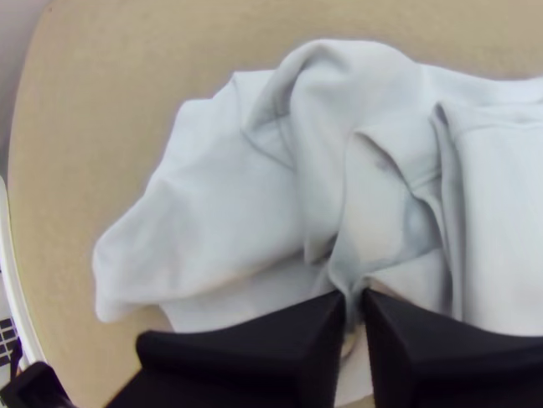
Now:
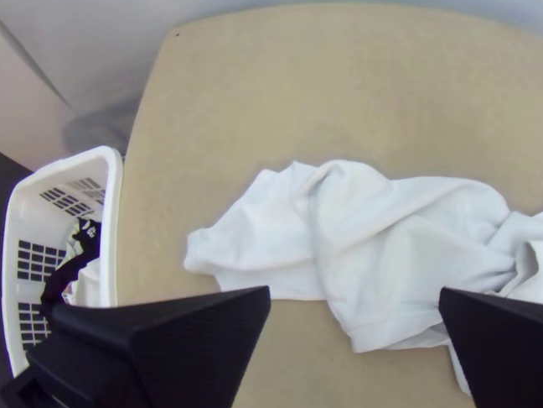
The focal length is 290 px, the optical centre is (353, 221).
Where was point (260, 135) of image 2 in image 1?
[173, 56]
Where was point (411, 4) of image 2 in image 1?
out of view
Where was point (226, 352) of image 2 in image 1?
on the gripper
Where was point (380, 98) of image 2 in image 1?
out of view
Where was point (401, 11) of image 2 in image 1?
out of view
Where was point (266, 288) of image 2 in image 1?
on the gripper
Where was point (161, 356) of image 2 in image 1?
on the gripper
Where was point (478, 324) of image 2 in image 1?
on the gripper
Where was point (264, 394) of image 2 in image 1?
out of view
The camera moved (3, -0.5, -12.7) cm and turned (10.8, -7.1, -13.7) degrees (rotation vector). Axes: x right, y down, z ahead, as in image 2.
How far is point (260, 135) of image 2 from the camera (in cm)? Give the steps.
In image 1: (173, 56)
Lens distortion: too large to triangulate
Depth by eye ≈ 29.5 cm
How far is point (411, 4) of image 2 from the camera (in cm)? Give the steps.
In image 1: out of view, so can't triangulate
Depth by eye ≈ 37.7 cm
